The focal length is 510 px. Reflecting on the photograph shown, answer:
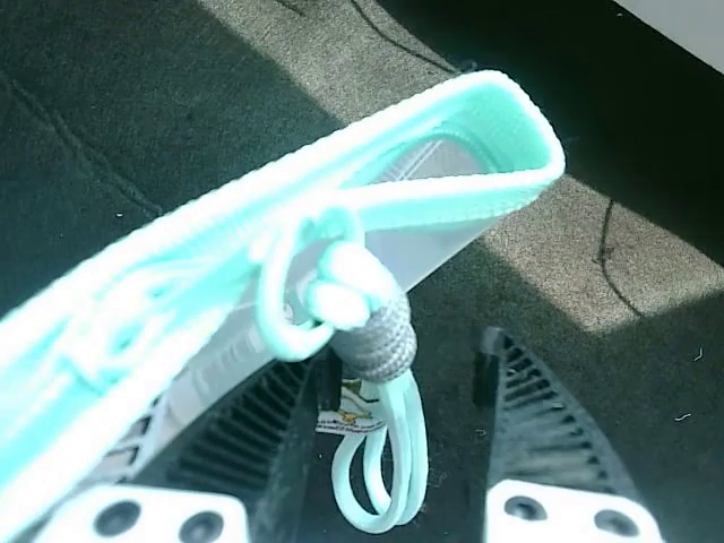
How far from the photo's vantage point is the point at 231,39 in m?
0.332

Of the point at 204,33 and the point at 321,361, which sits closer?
the point at 321,361

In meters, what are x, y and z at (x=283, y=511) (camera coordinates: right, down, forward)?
(-0.016, 0.042, 0.090)

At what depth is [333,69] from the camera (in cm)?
33.1

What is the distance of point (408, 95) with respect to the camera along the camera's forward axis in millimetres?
328

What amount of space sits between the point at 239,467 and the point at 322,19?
320mm

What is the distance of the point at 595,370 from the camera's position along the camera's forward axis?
11.70 inches

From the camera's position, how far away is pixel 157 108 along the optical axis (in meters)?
0.322

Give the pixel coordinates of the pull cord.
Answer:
(386, 474)

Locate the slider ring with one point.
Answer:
[381,343]

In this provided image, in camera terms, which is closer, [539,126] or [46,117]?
[539,126]

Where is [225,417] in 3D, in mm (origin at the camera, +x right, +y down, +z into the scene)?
(-28, 27, 95)

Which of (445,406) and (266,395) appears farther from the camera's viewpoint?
(445,406)

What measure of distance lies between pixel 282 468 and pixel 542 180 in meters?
0.085

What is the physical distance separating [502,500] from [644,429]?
25.8 centimetres

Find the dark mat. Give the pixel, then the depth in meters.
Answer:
(112,113), 0.320 meters

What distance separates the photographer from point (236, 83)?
1.071 feet

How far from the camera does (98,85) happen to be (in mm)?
323

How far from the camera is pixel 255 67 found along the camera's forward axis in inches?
12.94

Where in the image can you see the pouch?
(227,260)

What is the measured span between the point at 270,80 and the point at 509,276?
195 millimetres
